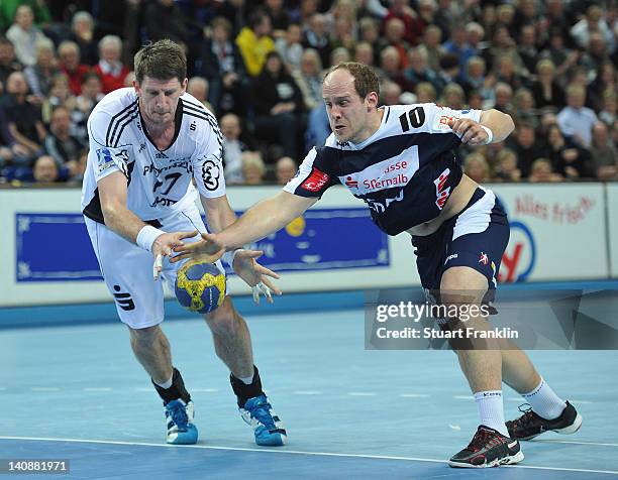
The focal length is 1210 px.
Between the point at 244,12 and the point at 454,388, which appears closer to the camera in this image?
the point at 454,388

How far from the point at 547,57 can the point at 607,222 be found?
18.1 feet

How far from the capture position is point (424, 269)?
7.53 metres

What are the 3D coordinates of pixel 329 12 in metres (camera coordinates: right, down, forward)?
(0.37, -4.02, 21.39)

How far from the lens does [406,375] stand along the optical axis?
10664 mm

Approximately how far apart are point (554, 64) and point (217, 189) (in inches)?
664

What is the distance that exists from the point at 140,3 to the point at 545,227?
711 cm

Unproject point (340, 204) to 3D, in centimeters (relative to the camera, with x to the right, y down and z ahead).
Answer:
(45, -50, 1702)

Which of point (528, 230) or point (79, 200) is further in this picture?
point (528, 230)

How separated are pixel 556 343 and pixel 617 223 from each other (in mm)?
6827

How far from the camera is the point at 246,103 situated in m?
19.0

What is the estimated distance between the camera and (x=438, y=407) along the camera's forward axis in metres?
8.81

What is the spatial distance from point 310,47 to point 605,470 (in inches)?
568

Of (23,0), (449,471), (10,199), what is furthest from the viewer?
(23,0)

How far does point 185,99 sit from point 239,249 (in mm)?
1031

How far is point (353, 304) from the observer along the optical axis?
17.4 metres

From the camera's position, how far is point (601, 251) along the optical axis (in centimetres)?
1880

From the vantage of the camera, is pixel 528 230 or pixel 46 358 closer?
pixel 46 358

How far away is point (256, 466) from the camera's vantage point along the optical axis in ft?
22.5

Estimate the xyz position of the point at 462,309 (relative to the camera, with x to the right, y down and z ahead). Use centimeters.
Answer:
(88, 40, 694)

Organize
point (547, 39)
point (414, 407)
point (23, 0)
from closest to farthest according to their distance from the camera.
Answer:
point (414, 407) → point (23, 0) → point (547, 39)

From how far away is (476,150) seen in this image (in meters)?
19.2

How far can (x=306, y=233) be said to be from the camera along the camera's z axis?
16.6m
